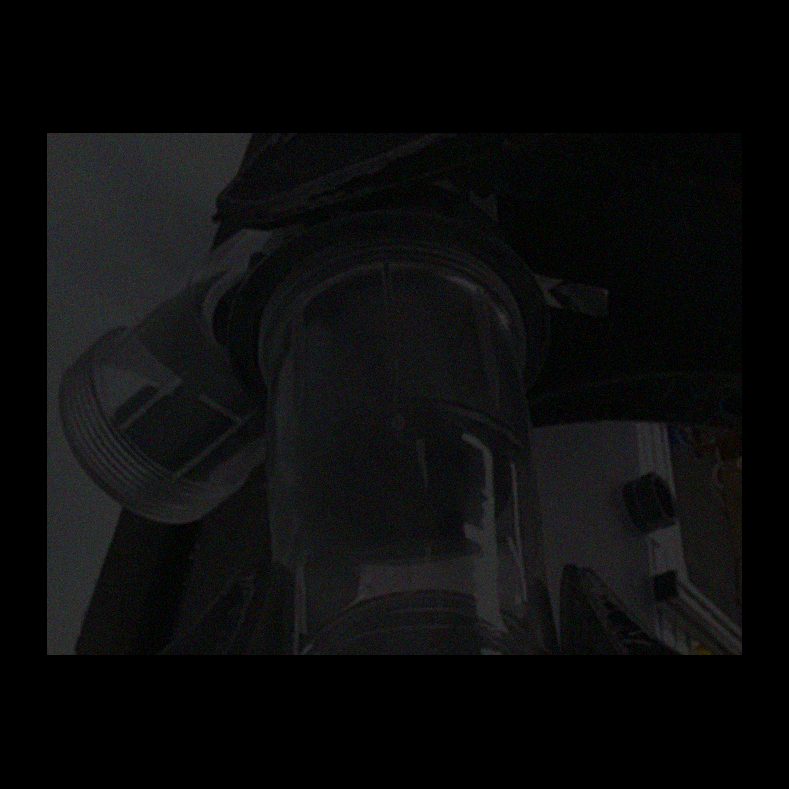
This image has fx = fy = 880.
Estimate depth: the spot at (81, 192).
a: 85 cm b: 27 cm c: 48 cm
c

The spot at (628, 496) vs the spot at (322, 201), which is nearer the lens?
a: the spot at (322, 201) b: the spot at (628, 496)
a

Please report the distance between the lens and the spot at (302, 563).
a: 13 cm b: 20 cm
a

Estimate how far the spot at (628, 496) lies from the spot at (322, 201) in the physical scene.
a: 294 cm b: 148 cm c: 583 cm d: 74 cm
d

